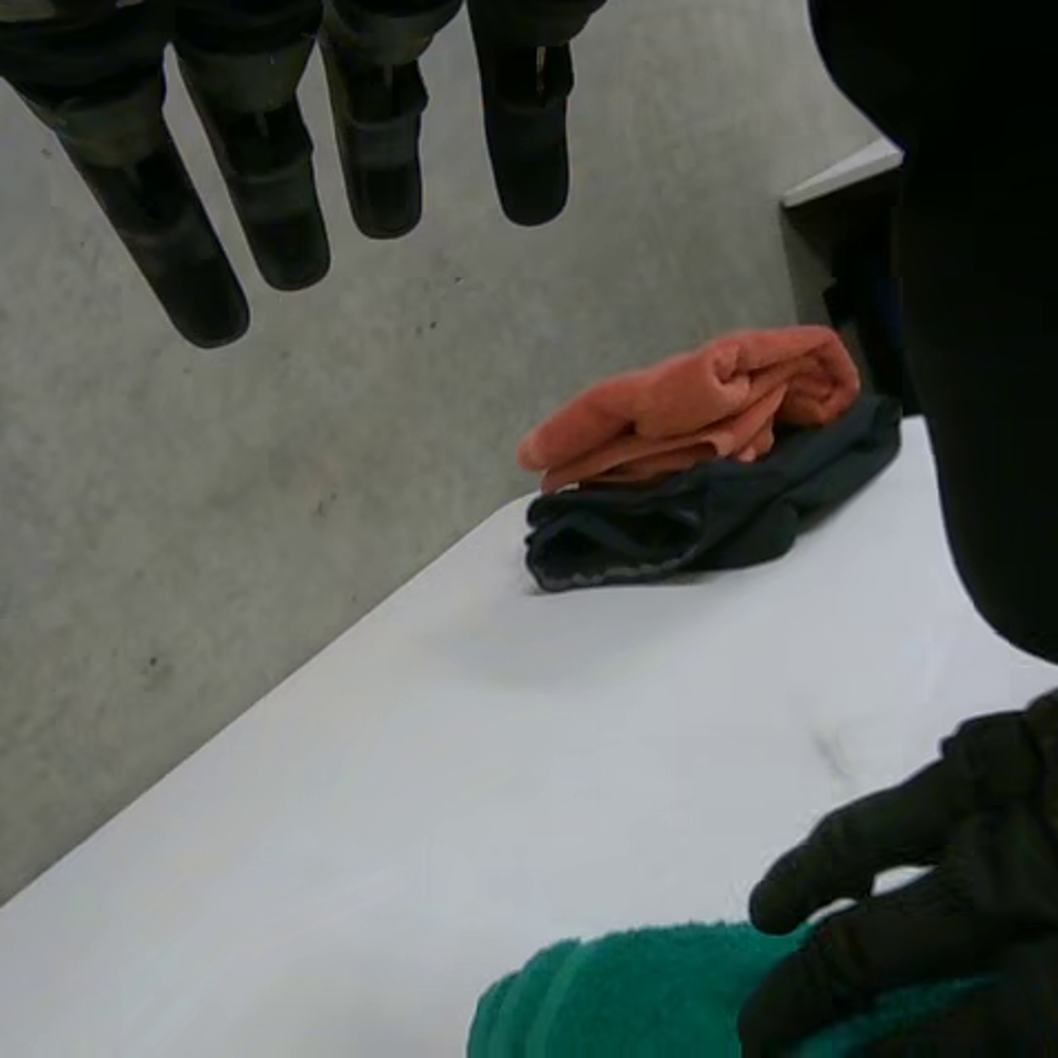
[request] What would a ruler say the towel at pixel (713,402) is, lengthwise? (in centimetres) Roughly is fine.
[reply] 24 centimeters
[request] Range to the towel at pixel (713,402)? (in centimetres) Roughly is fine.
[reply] 54 centimeters
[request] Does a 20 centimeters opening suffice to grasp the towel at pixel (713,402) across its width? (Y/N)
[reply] Y
